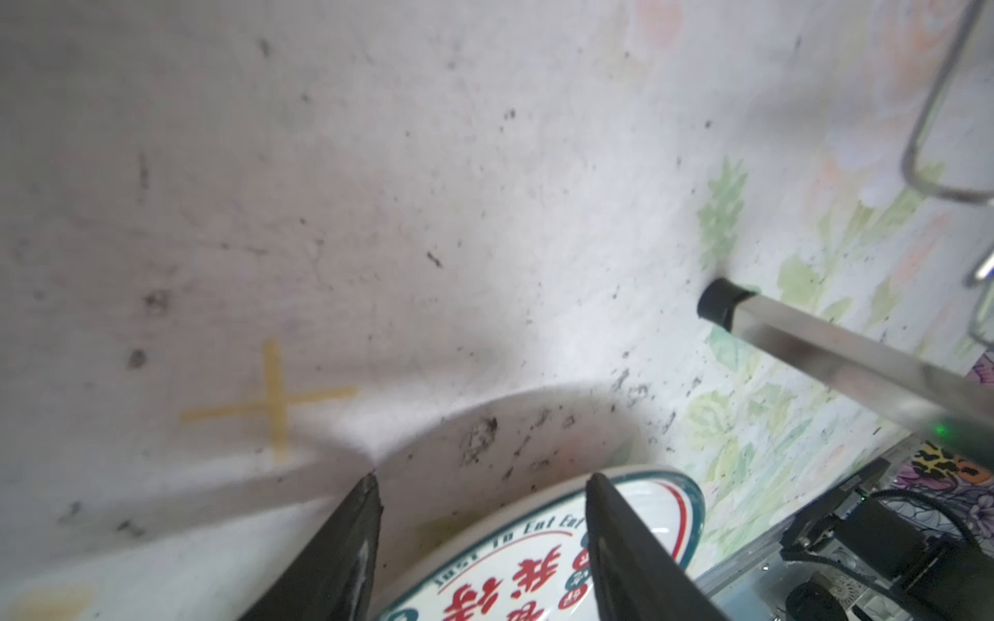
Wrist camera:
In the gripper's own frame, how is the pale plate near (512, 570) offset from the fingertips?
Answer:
Right: 0.009 m, down: 0.051 m and forward: 0.009 m
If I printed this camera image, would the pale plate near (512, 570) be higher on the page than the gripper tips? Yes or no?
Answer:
No
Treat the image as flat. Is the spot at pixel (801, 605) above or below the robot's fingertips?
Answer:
Below
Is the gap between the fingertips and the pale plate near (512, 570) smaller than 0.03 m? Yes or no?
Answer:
No
